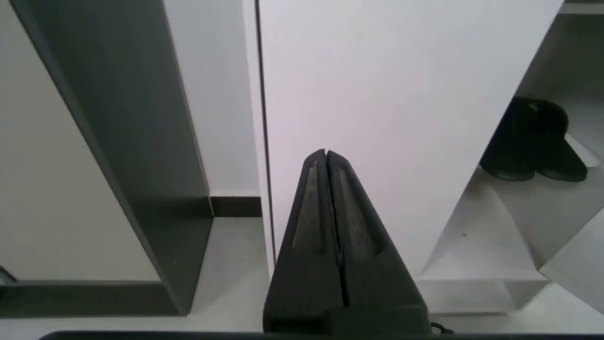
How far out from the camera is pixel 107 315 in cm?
69.4

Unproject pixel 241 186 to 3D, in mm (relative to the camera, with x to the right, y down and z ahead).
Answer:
(-157, 32, 849)

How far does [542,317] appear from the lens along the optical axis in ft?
2.31

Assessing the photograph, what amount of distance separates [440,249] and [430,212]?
23.4cm

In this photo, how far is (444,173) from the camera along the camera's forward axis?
406 millimetres

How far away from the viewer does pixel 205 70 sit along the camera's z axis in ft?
2.08

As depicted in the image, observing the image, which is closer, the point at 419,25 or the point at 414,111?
the point at 419,25

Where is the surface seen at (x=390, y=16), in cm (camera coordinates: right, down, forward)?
(8.1, -14.1, 27.7)

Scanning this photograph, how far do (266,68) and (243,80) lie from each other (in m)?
0.35

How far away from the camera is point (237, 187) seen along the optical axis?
85.2cm

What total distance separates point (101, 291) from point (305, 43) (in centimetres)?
67.3

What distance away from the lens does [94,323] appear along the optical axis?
2.226ft

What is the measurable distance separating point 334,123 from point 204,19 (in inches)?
14.85

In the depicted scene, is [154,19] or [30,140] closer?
[30,140]

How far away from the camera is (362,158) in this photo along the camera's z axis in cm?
38.7

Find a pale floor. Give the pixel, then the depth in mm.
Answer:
(231, 269), 789 mm

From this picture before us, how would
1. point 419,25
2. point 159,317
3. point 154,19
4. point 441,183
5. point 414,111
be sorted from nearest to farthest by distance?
1. point 419,25
2. point 414,111
3. point 441,183
4. point 154,19
5. point 159,317

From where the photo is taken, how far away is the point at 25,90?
324mm
